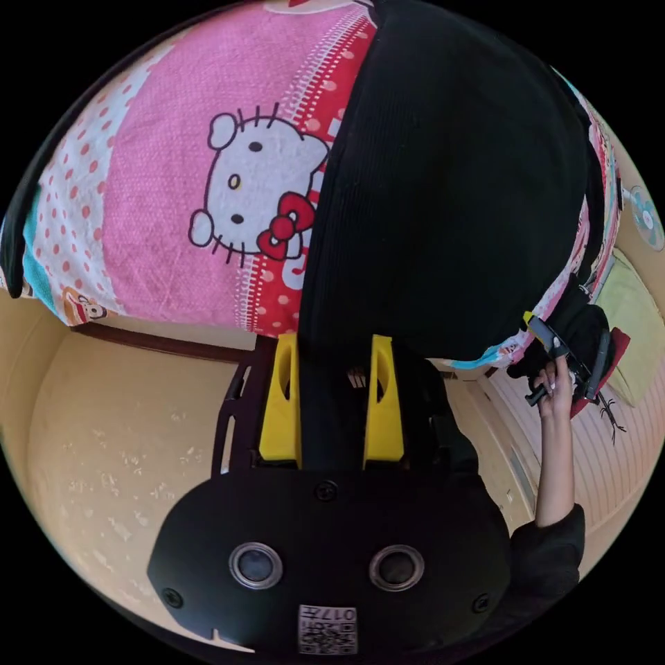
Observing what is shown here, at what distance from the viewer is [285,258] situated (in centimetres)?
11.8

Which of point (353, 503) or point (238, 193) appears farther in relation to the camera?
point (238, 193)

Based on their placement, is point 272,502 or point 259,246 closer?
point 272,502

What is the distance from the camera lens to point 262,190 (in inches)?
3.37

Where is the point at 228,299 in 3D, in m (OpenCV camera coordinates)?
(-0.081, -0.030, 0.132)

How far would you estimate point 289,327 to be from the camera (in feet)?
0.546

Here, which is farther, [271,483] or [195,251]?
[195,251]

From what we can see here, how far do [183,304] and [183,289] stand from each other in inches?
0.60

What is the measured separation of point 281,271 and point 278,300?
2.5 centimetres

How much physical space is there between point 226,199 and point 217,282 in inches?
2.23

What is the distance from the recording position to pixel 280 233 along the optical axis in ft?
0.348

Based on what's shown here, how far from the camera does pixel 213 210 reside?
8.5 centimetres

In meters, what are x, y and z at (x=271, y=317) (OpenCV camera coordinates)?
(-0.053, -0.018, 0.155)

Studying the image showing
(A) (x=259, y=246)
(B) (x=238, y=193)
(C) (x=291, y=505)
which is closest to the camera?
(C) (x=291, y=505)

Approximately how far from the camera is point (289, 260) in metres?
0.120

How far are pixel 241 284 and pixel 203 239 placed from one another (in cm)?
4.1

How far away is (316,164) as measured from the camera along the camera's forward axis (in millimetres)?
83

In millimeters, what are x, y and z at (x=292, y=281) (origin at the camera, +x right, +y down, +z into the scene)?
(-30, -41, 132)

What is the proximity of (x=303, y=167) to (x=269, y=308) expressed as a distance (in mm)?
103

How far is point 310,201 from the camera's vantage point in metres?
0.097

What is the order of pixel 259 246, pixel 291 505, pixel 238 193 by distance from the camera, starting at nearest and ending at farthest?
pixel 291 505
pixel 238 193
pixel 259 246

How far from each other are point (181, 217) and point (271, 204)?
0.185ft

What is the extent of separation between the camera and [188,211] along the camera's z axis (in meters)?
0.080
